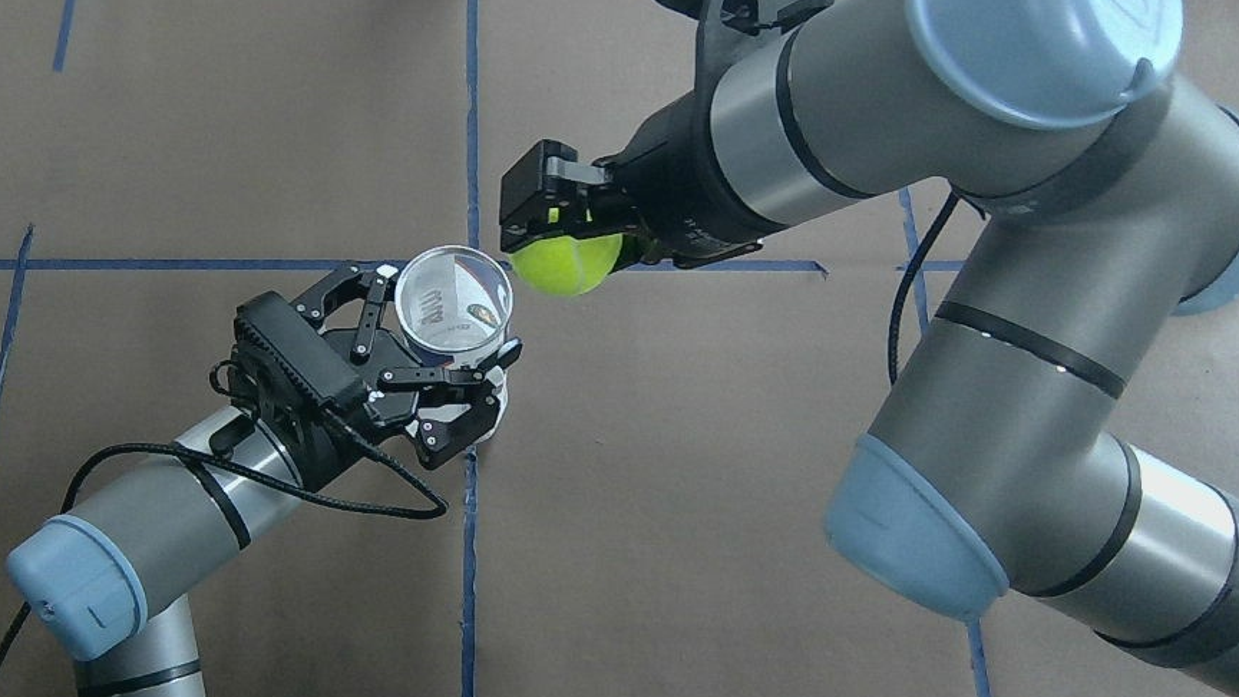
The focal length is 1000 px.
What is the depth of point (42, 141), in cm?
93.7
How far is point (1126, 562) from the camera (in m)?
0.387
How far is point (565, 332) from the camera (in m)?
0.879
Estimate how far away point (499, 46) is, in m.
0.981
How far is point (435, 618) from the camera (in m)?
0.788
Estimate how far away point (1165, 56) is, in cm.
31.1
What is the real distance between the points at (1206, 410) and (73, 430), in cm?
95.8
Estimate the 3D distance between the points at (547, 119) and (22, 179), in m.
0.490
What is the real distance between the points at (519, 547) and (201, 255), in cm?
38.6
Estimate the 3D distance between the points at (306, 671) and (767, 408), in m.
0.436
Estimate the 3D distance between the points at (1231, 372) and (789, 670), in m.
0.475
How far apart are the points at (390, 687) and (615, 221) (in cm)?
43.2
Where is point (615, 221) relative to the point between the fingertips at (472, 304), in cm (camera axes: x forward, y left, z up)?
-18.1, -7.6, 2.7
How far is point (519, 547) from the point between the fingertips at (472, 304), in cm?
22.6
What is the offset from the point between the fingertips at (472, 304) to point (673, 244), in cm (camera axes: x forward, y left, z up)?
-21.2, -9.9, 1.1
